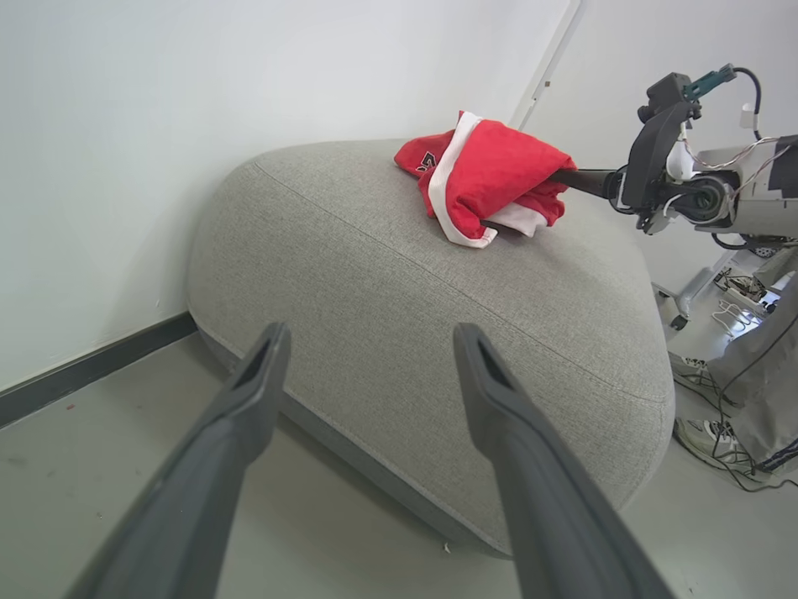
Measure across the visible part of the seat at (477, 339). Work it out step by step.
Actual size ≈ 52.8 cm
Endpoints: (239, 166), (656, 469)
Size in pixels = √((656 - 239)² + (469 - 166)²) = 515 px
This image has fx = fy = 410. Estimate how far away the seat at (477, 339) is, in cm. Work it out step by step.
Depth = focal length · actual size / size in pixels = 410 · 52.8 / 515 = 42.0 cm
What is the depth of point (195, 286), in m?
0.495
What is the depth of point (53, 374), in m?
0.457
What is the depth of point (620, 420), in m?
0.356
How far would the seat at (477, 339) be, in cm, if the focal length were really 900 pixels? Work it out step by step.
Depth = focal length · actual size / size in pixels = 900 · 52.8 / 515 = 92.3 cm
